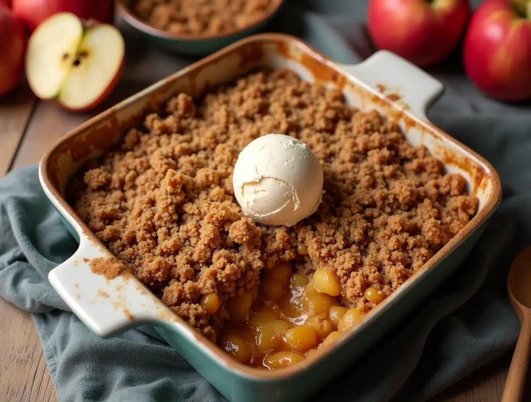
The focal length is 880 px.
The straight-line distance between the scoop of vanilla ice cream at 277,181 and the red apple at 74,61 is twenty-three centimetres.
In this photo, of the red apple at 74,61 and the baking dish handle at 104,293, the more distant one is the red apple.
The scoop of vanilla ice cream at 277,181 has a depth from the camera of fifty-seven centimetres.
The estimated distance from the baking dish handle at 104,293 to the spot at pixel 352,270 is sixteen centimetres.
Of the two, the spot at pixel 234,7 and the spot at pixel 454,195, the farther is the spot at pixel 234,7.
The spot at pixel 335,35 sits seventy-five centimetres from the camera.
